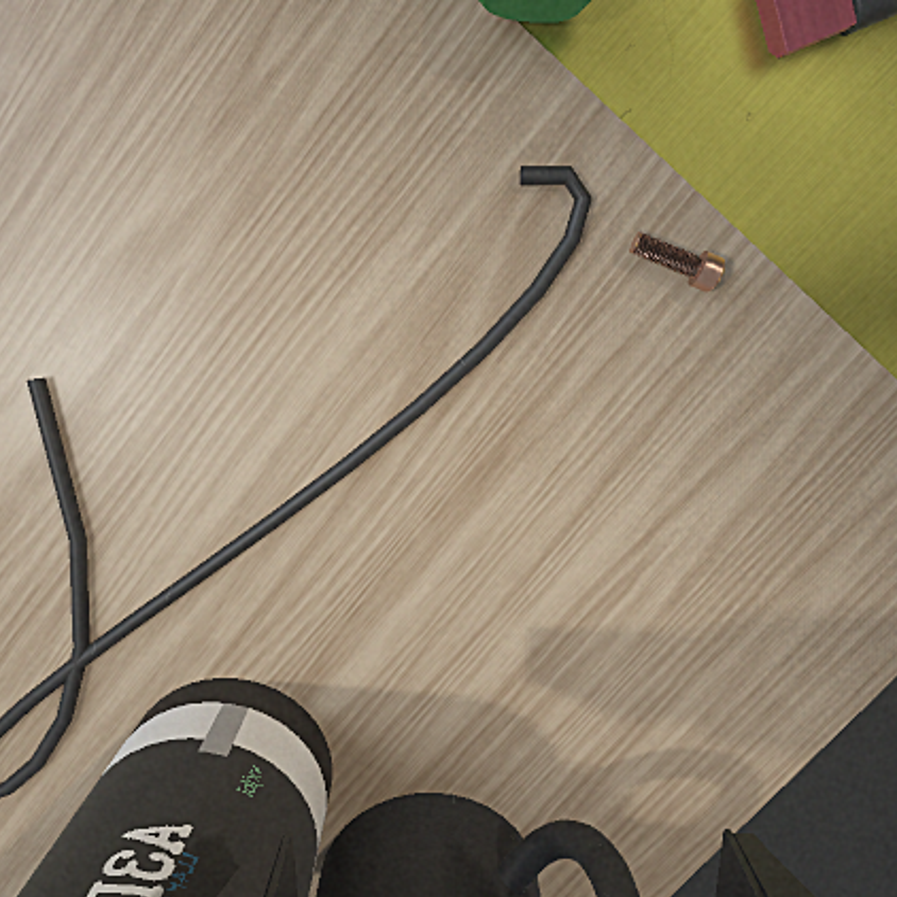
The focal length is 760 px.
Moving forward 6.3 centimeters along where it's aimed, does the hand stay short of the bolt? Yes.
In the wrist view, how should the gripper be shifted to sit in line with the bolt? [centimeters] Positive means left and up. [-4.9, +10.5]
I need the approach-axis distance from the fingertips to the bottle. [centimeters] 1.6
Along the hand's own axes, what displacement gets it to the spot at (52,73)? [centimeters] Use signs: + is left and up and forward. [+10.8, +14.9, +9.7]
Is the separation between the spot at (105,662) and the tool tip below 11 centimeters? No.
